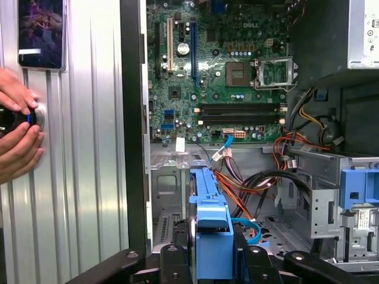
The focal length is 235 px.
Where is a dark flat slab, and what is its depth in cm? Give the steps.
Position in the image: (41, 32)
Edges: (18, 34), (63, 34)
Size in pixels = 63 − 18 = 45 px
Real size ≈ 7.5 cm
Distance = focal length × real size ÷ size in pixels = 235 × 7.5 ÷ 45 = 39.2 cm
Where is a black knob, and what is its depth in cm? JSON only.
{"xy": [14, 118], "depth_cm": 37.0}
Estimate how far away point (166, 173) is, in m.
0.431
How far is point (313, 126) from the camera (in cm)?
42.9
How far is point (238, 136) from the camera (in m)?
0.406
